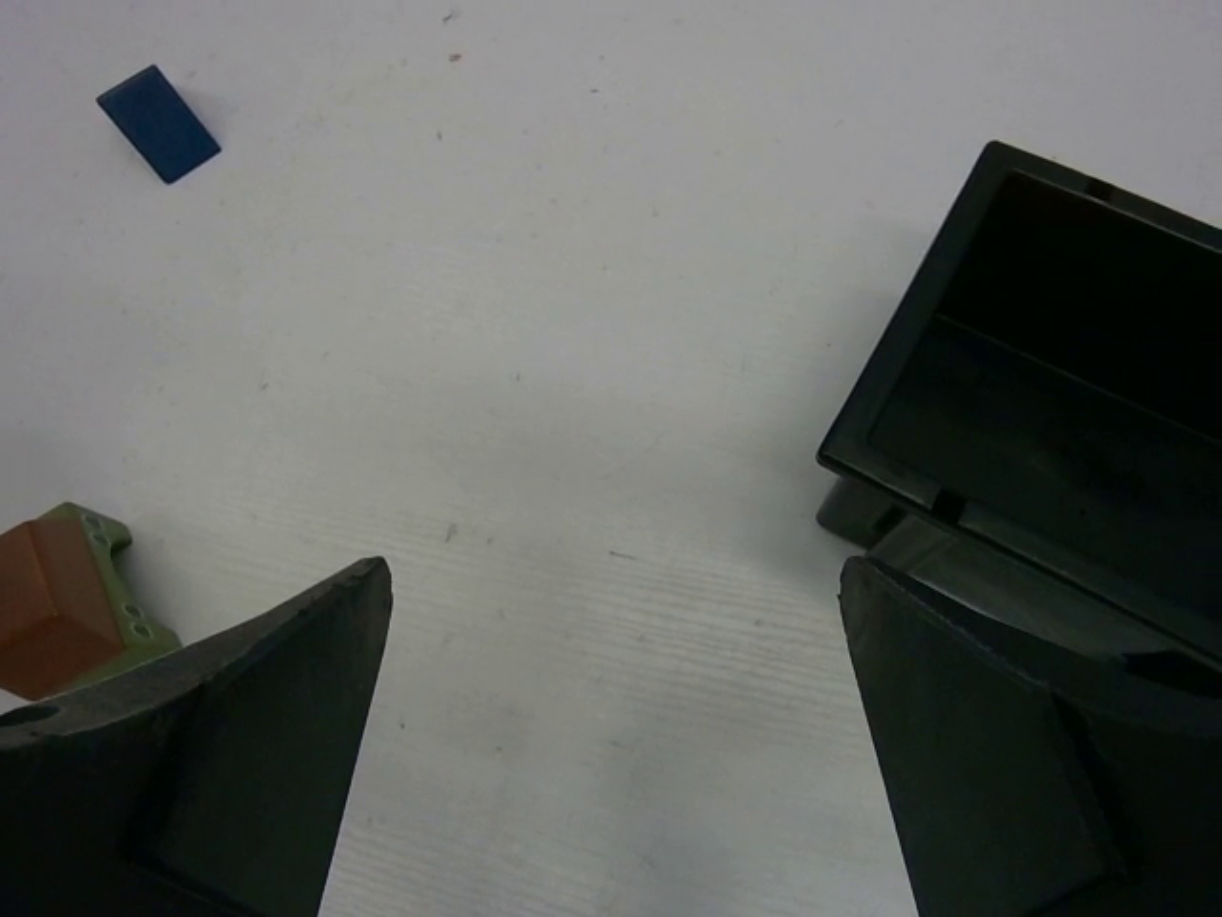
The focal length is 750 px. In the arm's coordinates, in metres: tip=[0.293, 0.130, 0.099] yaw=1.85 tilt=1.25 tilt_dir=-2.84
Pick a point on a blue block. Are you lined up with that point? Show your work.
Blue block: pixel (146, 109)
Spot straight below the gripper: (643, 643)
Offset right in the image ~ -0.214 m
Offset up in the image ~ 0.229 m
Image right, in the arm's axes = (cos(yaw), sin(yaw)) = (cos(1.85), sin(1.85)) = (-0.276, 0.961)
Image up, in the arm's axes = (-sin(yaw), cos(yaw)) = (-0.961, -0.276)
Move = offset right * image right + offset up * image up = -0.214 * (-0.276, 0.961) + 0.229 * (-0.961, -0.276) = (-0.161, -0.269) m
Goal = tip + move = (0.293, 0.130) + (-0.161, -0.269) = (0.132, -0.139) m
Length of the move = sqrt((-0.161)**2 + (-0.269)**2) = 0.313 m
Lined up (within 0.02 m)? 0.313 >= 0.02, so no
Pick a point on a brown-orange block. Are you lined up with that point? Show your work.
Brown-orange block: pixel (58, 619)
Spot straight below the gripper: (643, 643)
Offset right in the image ~ -0.168 m
Offset up in the image ~ 0.000 m
Image right, in the arm's axes = (cos(yaw), sin(yaw)) = (cos(1.85), sin(1.85)) = (-0.276, 0.961)
Image up, in the arm's axes = (-sin(yaw), cos(yaw)) = (-0.961, -0.276)
Move = offset right * image right + offset up * image up = -0.168 * (-0.276, 0.961) + 0.000 * (-0.961, -0.276) = (0.046, -0.161) m
Goal = tip + move = (0.293, 0.130) + (0.046, -0.161) = (0.339, -0.031) m
Length of the move = sqrt(0.046**2 + (-0.161)**2) = 0.167 m
Lined up (within 0.02 m)? 0.167 >= 0.02, so no
